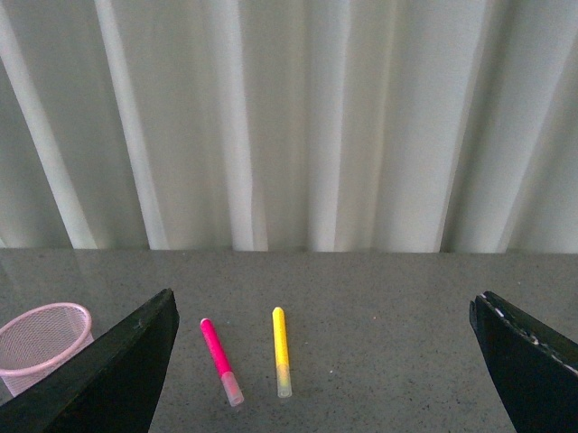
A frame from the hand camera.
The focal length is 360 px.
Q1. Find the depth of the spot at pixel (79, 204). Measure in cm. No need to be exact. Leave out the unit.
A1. 61

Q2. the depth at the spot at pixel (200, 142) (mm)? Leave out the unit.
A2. 601

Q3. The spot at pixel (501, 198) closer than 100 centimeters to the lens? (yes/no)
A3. yes

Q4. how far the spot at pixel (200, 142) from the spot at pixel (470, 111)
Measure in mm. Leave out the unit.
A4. 436

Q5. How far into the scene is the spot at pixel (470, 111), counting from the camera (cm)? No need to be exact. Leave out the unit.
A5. 55

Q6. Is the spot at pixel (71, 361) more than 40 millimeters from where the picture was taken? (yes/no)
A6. yes

